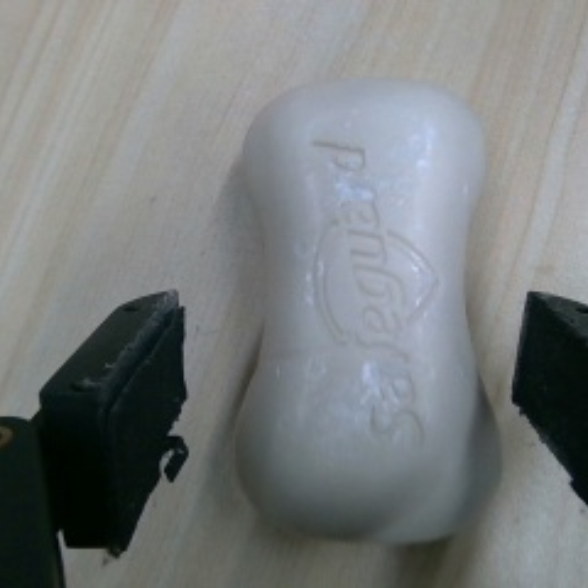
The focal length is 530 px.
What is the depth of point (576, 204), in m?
0.129
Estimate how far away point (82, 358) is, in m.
0.074
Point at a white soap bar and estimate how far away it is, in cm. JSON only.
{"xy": [358, 452], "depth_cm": 9.4}
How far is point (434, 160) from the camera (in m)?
0.102
